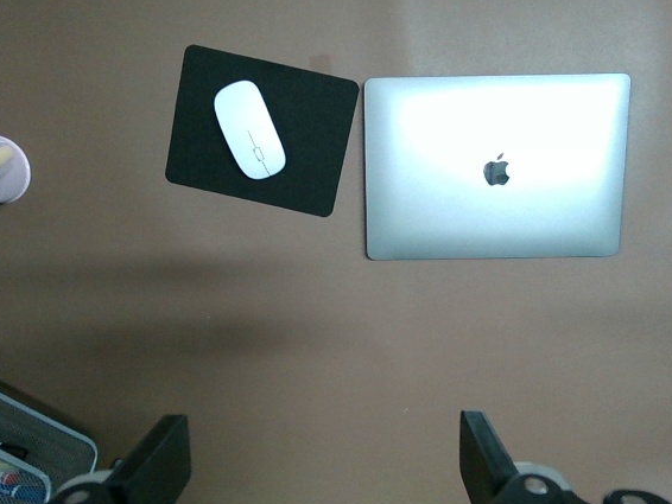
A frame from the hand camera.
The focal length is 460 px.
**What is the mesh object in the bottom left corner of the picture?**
A mesh organizer

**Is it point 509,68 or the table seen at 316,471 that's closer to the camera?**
point 509,68

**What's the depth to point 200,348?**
approx. 593 mm

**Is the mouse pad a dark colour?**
Yes, it is

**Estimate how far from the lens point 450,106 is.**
approx. 521 mm

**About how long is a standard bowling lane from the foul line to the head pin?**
A standard bowling lane is 60 feet, or about 18 metres, from the foul line to the head pin.

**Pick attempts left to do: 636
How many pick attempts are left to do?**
636 pick attempts

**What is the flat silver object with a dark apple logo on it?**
A closed laptop

